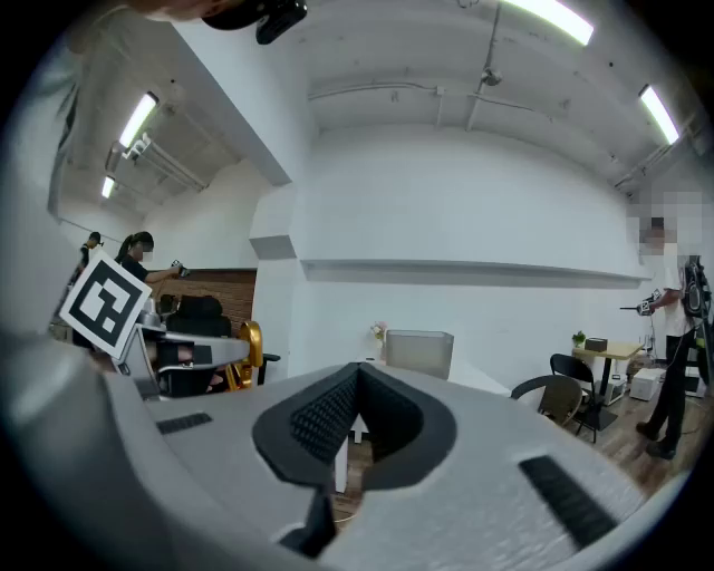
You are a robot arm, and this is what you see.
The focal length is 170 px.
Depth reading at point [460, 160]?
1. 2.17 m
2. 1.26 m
2.
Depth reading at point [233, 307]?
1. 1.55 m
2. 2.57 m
1.
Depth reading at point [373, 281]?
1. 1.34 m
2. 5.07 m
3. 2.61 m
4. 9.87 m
1.
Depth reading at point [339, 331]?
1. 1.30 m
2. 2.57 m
1.
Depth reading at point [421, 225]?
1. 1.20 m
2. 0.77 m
1.
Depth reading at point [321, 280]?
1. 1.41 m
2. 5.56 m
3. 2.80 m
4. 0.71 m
1.
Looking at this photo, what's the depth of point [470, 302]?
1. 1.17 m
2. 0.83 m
1.
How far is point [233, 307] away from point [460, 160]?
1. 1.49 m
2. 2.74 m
2.
